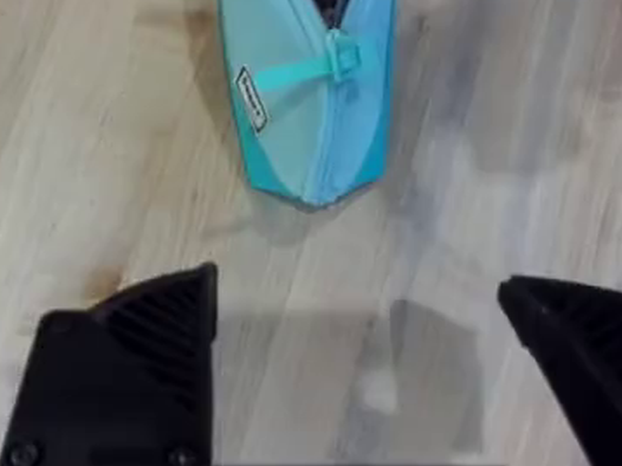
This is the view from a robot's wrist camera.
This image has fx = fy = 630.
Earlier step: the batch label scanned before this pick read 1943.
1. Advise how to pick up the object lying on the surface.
Close the fingers gently across its two long sides, and keep it level because the zipper looks partly open at the top.
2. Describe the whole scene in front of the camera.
A turquoise and blue zippered pouch lies on a pale surface with a wood-grain look, partly cut off by the top of the view. Two black gripper fingers show at the lower left and lower right, with nothing held between them. Soft shadows fall across the surface.
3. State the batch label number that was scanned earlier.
It was 1943.
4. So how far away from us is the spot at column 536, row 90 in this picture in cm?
40
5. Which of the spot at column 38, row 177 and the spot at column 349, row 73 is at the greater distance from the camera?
spot at column 38, row 177
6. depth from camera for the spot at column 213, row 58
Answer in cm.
38
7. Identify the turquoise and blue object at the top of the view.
It is a soft-looking zippered pouch, like a pencil case.
